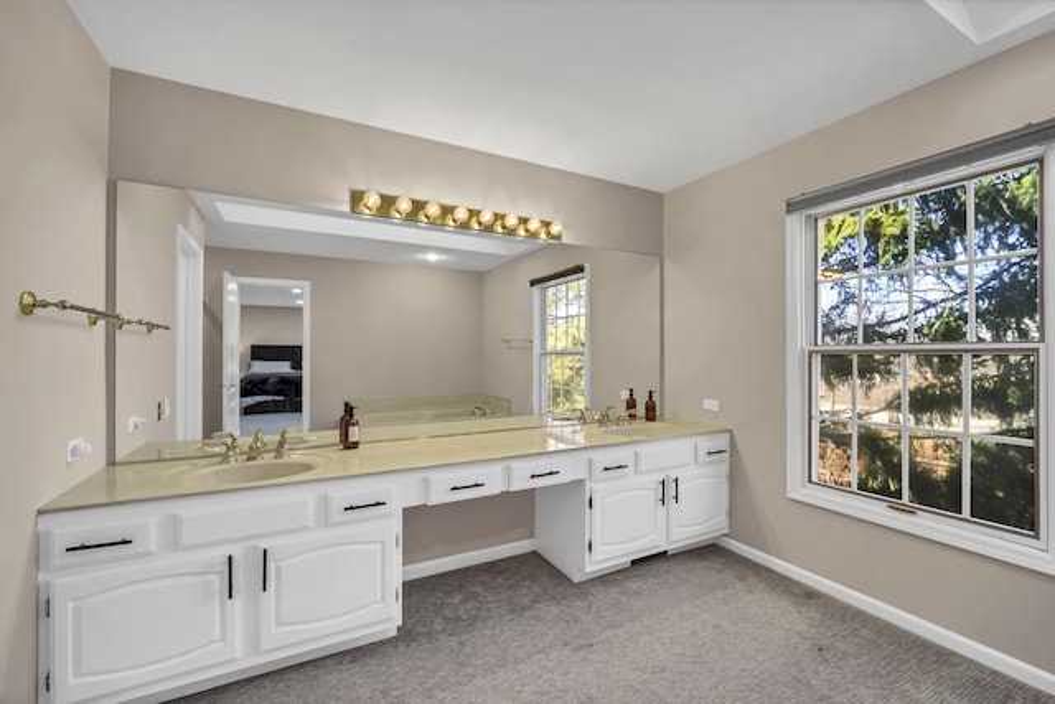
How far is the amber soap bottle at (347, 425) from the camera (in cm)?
226.8
